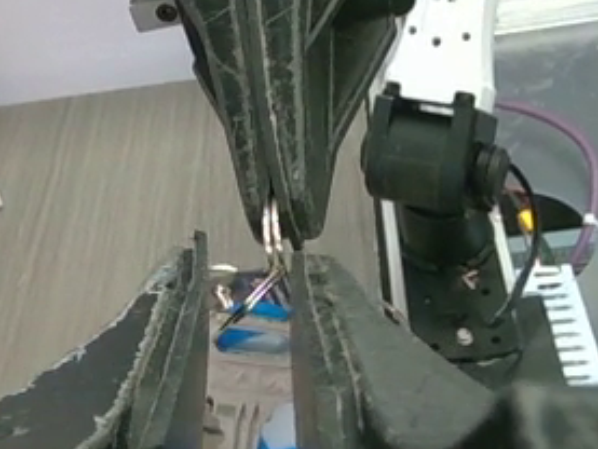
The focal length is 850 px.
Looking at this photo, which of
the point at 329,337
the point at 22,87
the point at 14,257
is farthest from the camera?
the point at 22,87

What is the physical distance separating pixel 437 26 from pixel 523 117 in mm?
234

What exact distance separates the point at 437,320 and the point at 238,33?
447 mm

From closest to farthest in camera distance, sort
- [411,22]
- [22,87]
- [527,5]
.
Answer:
[411,22], [527,5], [22,87]

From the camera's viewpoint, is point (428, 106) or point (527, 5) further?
point (527, 5)

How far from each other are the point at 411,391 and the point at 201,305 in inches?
1.58

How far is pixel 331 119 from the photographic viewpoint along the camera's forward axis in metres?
0.182

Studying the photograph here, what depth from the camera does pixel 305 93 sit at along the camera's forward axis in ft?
0.531

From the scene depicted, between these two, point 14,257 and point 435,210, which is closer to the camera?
point 435,210

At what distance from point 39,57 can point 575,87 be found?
20.54 inches

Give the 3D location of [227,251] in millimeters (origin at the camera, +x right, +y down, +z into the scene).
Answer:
(-57, 21, 673)

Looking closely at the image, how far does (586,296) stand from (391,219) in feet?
0.501

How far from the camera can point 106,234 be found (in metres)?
0.708

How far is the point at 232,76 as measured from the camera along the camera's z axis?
0.537ft

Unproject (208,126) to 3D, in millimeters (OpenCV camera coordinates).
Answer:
(-85, -92, 783)

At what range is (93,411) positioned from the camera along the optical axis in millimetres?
79

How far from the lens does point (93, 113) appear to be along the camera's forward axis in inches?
32.50

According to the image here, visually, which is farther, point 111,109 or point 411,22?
point 111,109

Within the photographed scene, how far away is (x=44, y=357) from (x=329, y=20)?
512 mm

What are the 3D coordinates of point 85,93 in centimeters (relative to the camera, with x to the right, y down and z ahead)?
(-22.7, -13.9, 88.7)

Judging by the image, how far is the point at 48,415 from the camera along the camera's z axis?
77mm

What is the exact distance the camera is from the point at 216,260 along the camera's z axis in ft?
2.193

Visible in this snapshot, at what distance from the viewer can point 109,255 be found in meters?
0.691
